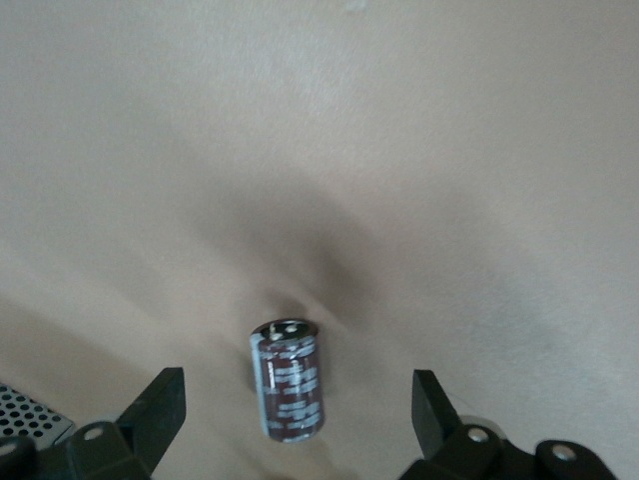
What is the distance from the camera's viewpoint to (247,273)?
7.21 inches

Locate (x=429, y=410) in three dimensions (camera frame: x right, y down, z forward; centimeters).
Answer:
(3.5, 5.4, 12.5)

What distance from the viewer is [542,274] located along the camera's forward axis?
0.175m

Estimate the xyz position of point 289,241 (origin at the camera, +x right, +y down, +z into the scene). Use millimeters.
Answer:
(-16, -1, 179)

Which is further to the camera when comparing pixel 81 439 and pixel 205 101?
pixel 205 101

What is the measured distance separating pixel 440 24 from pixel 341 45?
0.041 metres

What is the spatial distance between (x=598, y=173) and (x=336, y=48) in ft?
0.408

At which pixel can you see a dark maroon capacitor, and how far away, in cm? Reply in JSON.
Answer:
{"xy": [288, 379], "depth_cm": 16.2}

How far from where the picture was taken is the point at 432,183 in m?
0.170

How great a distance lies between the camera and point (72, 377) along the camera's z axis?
199 millimetres

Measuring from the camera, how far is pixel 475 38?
0.158 m

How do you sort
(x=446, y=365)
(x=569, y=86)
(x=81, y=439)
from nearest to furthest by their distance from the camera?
1. (x=81, y=439)
2. (x=569, y=86)
3. (x=446, y=365)

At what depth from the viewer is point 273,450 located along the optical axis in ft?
0.656

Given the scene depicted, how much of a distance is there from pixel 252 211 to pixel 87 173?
0.260ft

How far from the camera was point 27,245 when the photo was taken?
0.614 ft

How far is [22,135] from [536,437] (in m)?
0.285

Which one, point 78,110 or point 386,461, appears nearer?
point 78,110

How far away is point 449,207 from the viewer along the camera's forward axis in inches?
6.76
